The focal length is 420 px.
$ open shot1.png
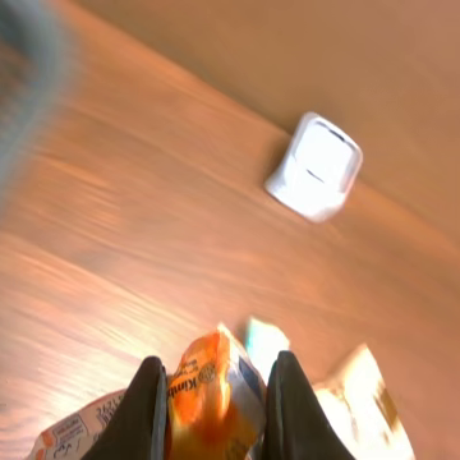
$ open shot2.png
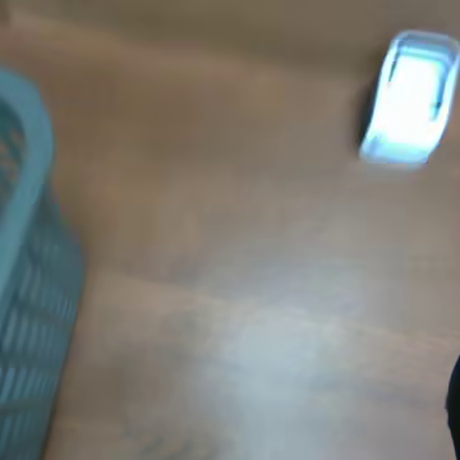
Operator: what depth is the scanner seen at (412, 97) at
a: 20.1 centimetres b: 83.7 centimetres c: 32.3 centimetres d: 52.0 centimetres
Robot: d
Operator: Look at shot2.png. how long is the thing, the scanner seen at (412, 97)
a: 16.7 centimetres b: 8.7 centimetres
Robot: a
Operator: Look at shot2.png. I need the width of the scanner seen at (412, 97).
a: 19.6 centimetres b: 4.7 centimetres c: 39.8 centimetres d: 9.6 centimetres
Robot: d
